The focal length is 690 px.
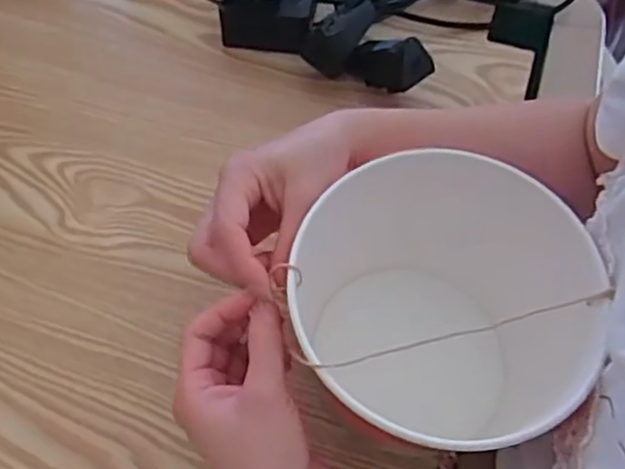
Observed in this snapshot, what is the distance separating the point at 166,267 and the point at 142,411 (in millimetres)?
106

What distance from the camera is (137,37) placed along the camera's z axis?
1.974 ft

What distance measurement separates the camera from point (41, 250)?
50.5cm

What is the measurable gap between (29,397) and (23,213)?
14.7 cm

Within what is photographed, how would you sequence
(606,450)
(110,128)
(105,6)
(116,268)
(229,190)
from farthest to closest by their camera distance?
(105,6) > (110,128) > (116,268) > (229,190) > (606,450)

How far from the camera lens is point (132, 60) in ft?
1.938

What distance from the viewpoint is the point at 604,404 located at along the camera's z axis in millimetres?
338

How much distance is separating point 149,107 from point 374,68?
0.189 m

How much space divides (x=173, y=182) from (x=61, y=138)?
103mm

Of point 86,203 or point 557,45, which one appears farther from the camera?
point 557,45

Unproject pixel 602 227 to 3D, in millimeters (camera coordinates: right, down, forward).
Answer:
(153, -4, 380)

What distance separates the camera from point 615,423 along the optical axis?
325 millimetres

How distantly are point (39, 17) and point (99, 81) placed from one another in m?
0.099

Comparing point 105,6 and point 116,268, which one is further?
point 105,6

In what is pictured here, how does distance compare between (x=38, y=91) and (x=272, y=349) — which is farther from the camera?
(x=38, y=91)

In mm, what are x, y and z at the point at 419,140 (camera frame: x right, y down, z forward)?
(67, -59, 446)

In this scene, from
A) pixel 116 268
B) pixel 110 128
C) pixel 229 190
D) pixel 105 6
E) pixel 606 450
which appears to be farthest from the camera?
pixel 105 6

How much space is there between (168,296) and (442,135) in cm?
22.1

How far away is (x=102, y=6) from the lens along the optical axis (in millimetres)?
622

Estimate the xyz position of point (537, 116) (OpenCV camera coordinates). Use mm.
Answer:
(153, -81, 487)

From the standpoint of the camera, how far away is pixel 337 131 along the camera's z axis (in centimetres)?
42.0

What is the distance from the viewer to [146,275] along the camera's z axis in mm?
499

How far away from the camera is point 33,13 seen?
0.615m
